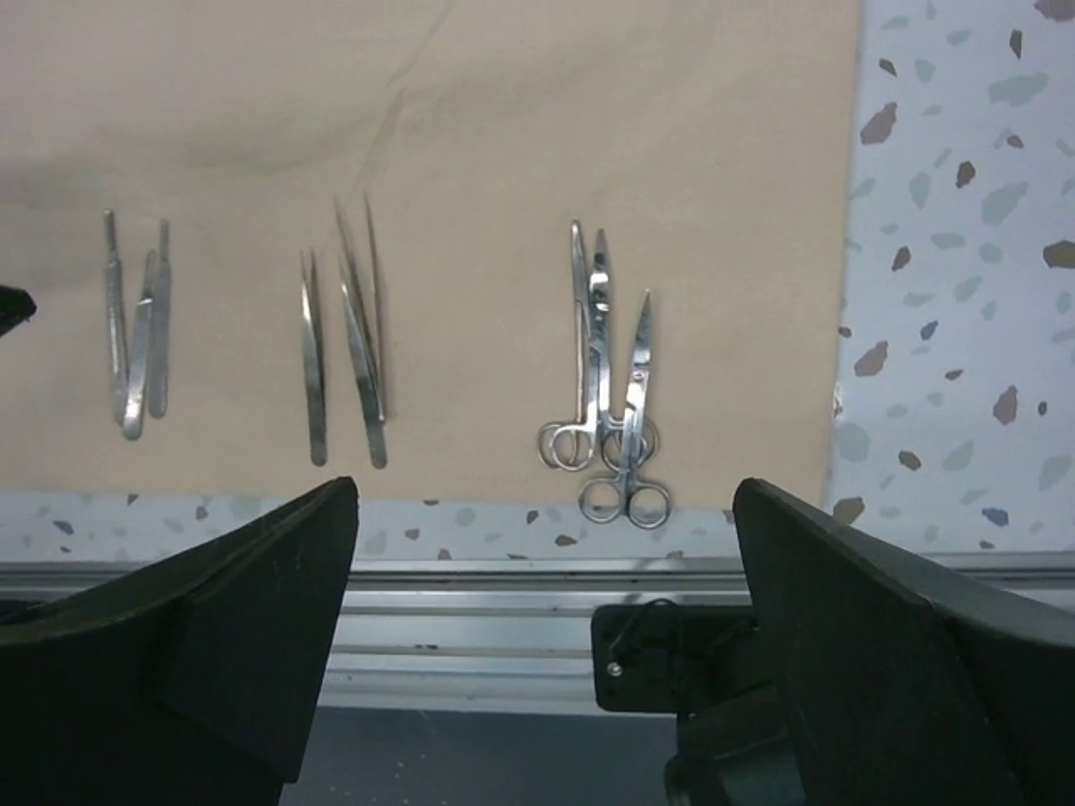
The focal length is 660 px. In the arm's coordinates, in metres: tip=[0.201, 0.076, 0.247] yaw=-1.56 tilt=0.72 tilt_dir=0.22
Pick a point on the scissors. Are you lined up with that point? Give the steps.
Scissors: pixel (640, 499)
Spot straight below the gripper: (620, 373)
Gap right in the picture ≈ 0.013 m
Gap up in the picture ≈ -0.075 m
Picture right, in the arm's axes = (cos(yaw), sin(yaw)) = (cos(-1.56), sin(-1.56)) = (0.011, -1.000)
Picture up, in the arm's axes = (-sin(yaw), cos(yaw)) = (1.000, 0.011)
Move = gap right × picture right + gap up × picture up = 0.013 × (0.011, -1.000) + (-0.075) × (1.000, 0.011) = (-0.075, -0.014) m
New position = tip + move = (0.201, 0.076) + (-0.075, -0.014) = (0.126, 0.062) m
Distance to move = √((-0.075)² + (-0.014)²) = 0.076 m
Lined up (within 0.02 m)? 0.076 ≥ 0.02, so no
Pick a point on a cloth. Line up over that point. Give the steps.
Cloth: pixel (684, 126)
Spot straight below the gripper: (620, 373)
Gap right in the picture ≈ 0.031 m
Gap up in the picture ≈ 0.129 m
Picture right, in the arm's axes = (cos(yaw), sin(yaw)) = (cos(-1.56), sin(-1.56)) = (0.011, -1.000)
Picture up, in the arm's axes = (-sin(yaw), cos(yaw)) = (1.000, 0.011)
Move = gap right × picture right + gap up × picture up = 0.031 × (0.011, -1.000) + 0.129 × (1.000, 0.011) = (0.129, -0.030) m
New position = tip + move = (0.201, 0.076) + (0.129, -0.030) = (0.330, 0.046) m
Distance to move = √(0.129² + (-0.030)²) = 0.132 m
Lined up before the move (within 0.02 m)? 0.132 ≥ 0.02, so no
